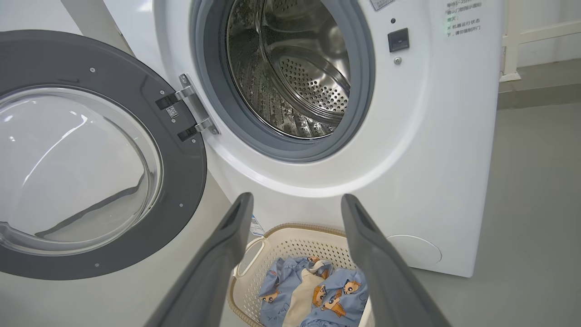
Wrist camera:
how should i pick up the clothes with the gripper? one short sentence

pinch a loose fold of the fabric and lift slowly so it doesn't snag on the basket.

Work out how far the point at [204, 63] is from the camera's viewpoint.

0.406 m

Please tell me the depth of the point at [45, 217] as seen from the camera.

0.375 m

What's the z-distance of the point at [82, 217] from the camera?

0.414 m

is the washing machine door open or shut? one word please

open

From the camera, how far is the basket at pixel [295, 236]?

0.547 m

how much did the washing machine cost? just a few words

can't tell from the photo

